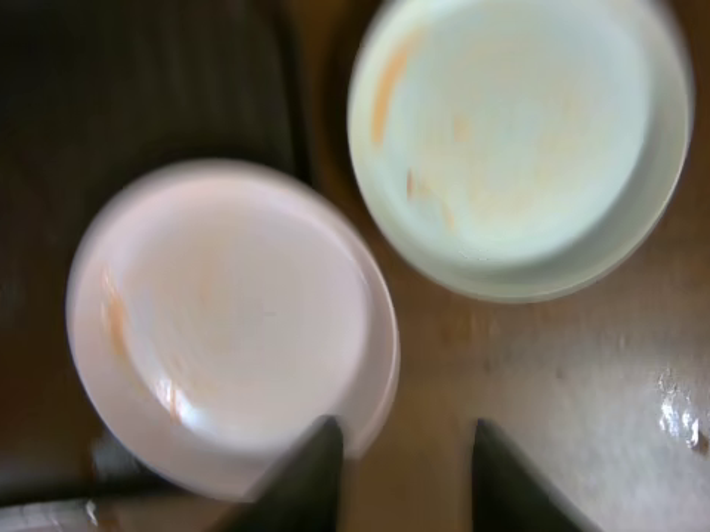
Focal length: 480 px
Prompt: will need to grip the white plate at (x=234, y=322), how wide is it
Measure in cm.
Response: 18.9 cm wide.

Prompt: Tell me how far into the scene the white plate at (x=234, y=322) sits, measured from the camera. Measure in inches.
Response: Roughly 11.5 in from the viewpoint.

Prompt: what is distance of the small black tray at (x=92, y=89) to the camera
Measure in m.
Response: Somewhere near 0.275 m.

